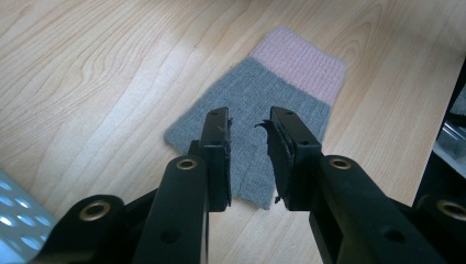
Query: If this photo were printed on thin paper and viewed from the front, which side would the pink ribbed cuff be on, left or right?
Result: Right.
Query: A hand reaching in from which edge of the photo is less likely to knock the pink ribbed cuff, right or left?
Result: Left.
